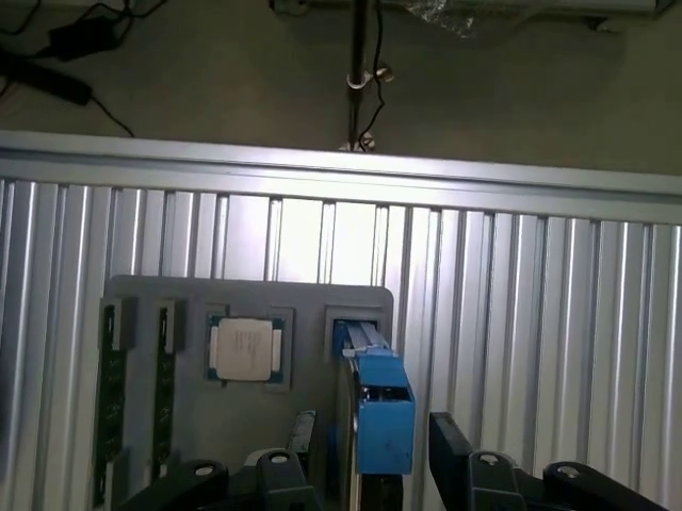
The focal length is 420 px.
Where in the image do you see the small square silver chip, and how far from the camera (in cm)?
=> (246, 349), 28.4 centimetres
